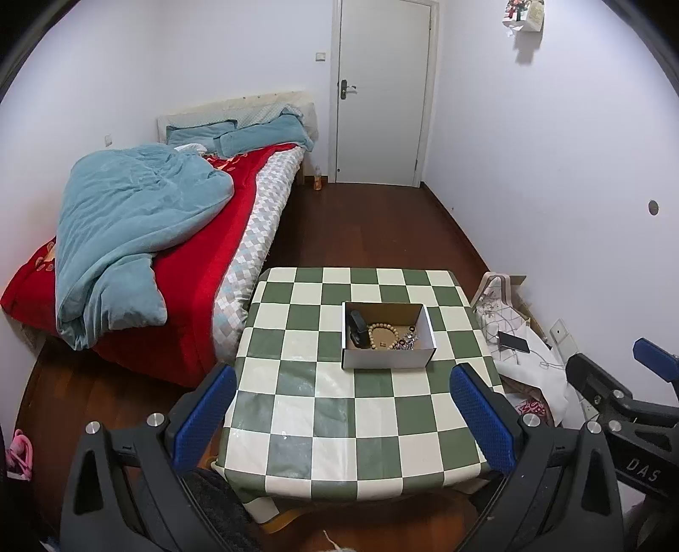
Q1. How far is point (215, 197) located from point (485, 247)? (Unit: centimetres) Digits only.
A1. 144.0

Q2. How far is point (436, 358) located from point (290, 106)? (Unit: centimetres) Digits only.
A2. 217.8

Q3. How far is point (381, 179) located from point (404, 401)? (Unit: centimetres) Digits only.
A3. 233.6

Q4. the depth at point (290, 106)? (Unit: centimetres) Digits only.
A4. 176.9

Q5. Which is nearer to the camera, would you say: point (381, 179) or point (485, 247)?
A5. point (485, 247)

Q6. What's the depth to point (404, 401)? (Unit: centimetres) Digits only.
A6. 44.5

